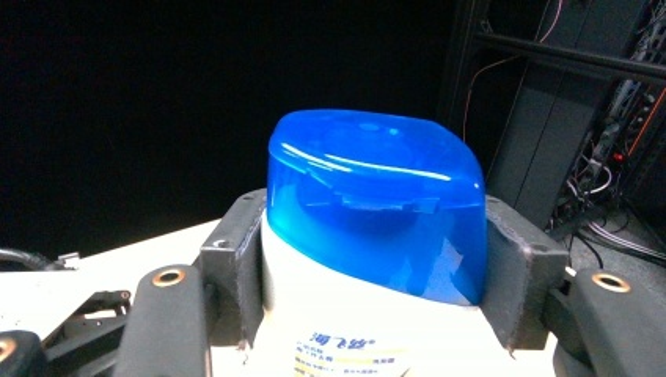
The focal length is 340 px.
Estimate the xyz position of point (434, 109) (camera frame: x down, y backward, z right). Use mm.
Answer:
(-302, -1302, 389)

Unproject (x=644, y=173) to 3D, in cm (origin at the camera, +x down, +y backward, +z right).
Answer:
(-6.0, -139.4, 128.4)

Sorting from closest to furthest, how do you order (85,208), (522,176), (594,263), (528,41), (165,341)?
1. (165,341)
2. (85,208)
3. (528,41)
4. (522,176)
5. (594,263)

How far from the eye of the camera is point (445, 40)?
116.1cm

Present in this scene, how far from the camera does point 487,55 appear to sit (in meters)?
1.18

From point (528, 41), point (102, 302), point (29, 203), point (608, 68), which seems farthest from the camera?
point (528, 41)

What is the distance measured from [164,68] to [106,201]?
0.33 m

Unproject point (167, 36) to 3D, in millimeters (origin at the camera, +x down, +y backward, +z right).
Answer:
(-306, -685, -334)

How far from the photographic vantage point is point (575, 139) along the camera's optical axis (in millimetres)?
1072

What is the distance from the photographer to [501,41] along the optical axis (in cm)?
108.9

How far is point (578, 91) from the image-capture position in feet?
3.36

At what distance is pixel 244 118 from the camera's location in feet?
2.83

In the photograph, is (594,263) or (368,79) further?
(594,263)

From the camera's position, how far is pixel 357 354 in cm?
7.7

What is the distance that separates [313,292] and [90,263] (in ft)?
1.36

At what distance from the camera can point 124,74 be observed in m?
0.68

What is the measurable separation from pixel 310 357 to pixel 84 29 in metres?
0.76

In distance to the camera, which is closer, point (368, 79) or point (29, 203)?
point (29, 203)

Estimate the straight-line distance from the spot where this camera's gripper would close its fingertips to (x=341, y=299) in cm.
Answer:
4.3

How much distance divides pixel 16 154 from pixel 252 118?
1.537ft

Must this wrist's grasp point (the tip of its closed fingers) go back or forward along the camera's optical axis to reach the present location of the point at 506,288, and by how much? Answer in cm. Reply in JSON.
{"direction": "back", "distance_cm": 3.6}

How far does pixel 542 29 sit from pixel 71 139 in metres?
1.28

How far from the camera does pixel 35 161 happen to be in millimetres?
656

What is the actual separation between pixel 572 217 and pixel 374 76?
103.9 centimetres

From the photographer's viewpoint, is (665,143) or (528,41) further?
(665,143)

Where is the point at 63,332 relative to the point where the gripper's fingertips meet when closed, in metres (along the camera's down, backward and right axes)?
(0.091, -0.118, -0.191)

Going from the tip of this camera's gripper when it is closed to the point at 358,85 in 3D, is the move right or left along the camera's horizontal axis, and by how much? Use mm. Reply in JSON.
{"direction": "right", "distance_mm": 72}
